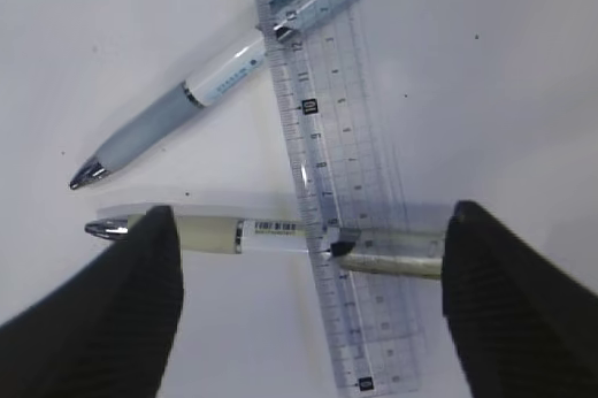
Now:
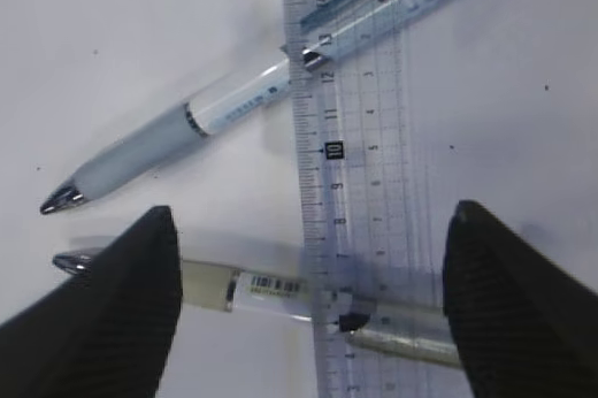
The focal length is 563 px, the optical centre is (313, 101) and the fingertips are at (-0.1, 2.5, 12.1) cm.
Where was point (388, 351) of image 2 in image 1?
[374, 270]
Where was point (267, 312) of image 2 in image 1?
[270, 249]
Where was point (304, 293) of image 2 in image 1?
[299, 230]
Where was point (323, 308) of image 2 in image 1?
[317, 239]
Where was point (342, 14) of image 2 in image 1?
out of view
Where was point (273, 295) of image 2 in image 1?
[274, 234]
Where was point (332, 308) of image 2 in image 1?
[324, 239]
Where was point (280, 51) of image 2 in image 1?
[255, 29]
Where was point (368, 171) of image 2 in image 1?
[339, 120]
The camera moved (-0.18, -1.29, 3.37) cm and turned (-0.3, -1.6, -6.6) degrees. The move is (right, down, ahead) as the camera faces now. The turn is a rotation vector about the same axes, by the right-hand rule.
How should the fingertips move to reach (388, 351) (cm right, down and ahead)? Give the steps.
Same point in image 1: (374, 270)
Lens distortion: small
Without the rotation = (374, 270) rotated by (0.3, 1.6, 6.6) degrees = (370, 274)
Disparity in y = 274 − 351 = -77 px
Pixels from centre = 274 − 101 = 173 px
Depth = (focal length × move down − pixels from centre × move ahead) / disparity = (563 × (-1.29) − 173 × 3.37) / (-77) = (-726.27 − 583.01) / (-77) = -1309.28 / (-77) = 17.0 cm
Right of the camera = (x − centre x) × depth / focal length = (388 − 313) × 17.0 / 563 = 2.3 cm
Down from the camera = (y − centre y) × depth / focal length = (351 − 101) × 17.0 / 563 = 7.5 cm
From the fingertips = (right, down, depth) − fingertips = (2.3, 7.5, 17.0) − (-0.1, 2.5, 12.1) = (2.4, 5.0, 4.9) cm
Would closing now pinch that exact spot? no
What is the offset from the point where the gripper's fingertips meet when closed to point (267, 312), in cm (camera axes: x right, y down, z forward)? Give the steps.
Same point in image 1: (270, 249)
Lens distortion: small
Without the rotation = (270, 249) rotated by (0.3, 1.6, 6.6) degrees = (269, 241)
Disparity in y = 241 − 312 = -71 px
Pixels from centre = 241 − 101 = 140 px
Depth = (focal length × move down − pixels from centre × move ahead) / disparity = (563 × (-1.29) − 140 × 3.37) / (-71) = (-726.27 − 471.8) / (-71) = -1198.07 / (-71) = 16.9 cm
Right of the camera = (x − centre x) × depth / focal length = (267 − 313) × 16.9 / 563 = -1.4 cm
Down from the camera = (y − centre y) × depth / focal length = (312 − 101) × 16.9 / 563 = 6.3 cm
From the fingertips = (right, down, depth) − fingertips = (-1.4, 6.3, 16.9) − (-0.1, 2.5, 12.1) = (-1.3, 3.8, 4.8) cm
Would closing now pinch that exact spot? no
